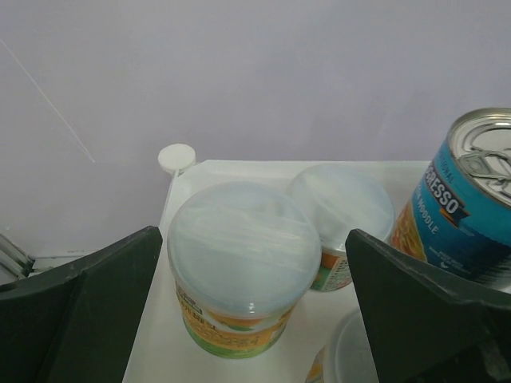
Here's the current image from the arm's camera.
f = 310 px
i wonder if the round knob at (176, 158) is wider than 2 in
No.

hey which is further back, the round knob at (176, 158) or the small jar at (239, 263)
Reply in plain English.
The round knob is deeper.

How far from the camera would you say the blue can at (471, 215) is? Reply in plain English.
It's 6.2 in away.

